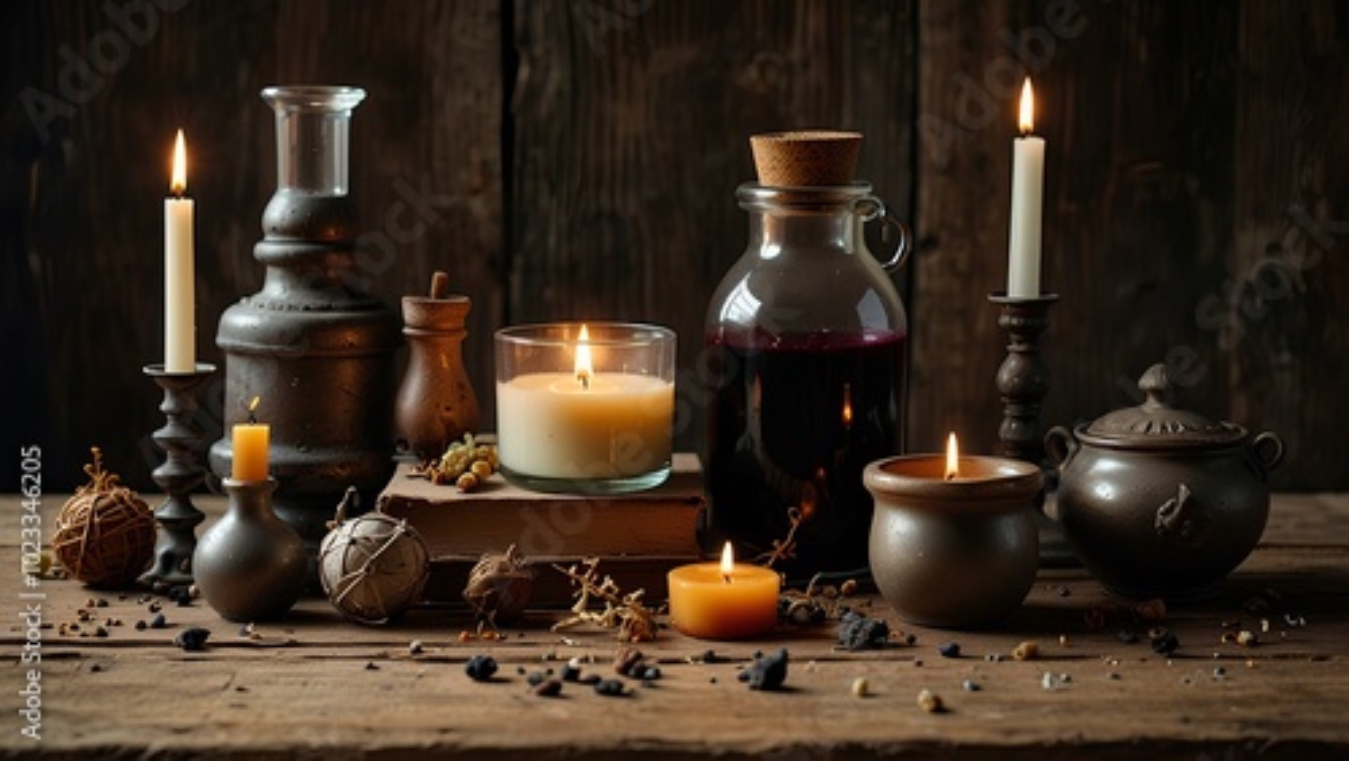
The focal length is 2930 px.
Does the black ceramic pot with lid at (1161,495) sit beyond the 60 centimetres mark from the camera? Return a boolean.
True

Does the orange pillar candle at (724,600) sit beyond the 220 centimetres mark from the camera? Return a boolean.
False

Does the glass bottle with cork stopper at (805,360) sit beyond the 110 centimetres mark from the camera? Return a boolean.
True

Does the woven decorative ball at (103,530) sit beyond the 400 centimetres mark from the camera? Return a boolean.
False

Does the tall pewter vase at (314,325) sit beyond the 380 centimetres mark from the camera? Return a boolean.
False

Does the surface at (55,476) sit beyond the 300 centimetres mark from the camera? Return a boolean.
False

